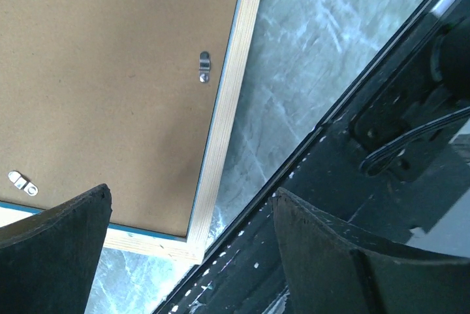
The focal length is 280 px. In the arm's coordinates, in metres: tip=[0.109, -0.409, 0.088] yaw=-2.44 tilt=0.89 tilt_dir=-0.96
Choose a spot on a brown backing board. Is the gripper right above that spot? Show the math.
Brown backing board: pixel (70, 101)
Spot straight below the gripper: (186, 181)
Error right in the picture ≈ -0.087 m
Error up in the picture ≈ 0.059 m
Picture right, in the arm's axes = (cos(yaw), sin(yaw)) = (cos(-2.44), sin(-2.44)) = (-0.764, -0.645)
Picture up, in the arm's axes = (-sin(yaw), cos(yaw)) = (0.645, -0.764)
Move = error right * picture right + error up * picture up = -0.087 * (-0.764, -0.645) + 0.059 * (0.645, -0.764) = (0.105, 0.011) m
Goal = tip + move = (0.109, -0.409) + (0.105, 0.011) = (0.214, -0.398) m
Length of the move = sqrt(0.105^2 + 0.011^2) = 0.106 m
Lined up (within 0.02 m)? 0.106 >= 0.02, so no
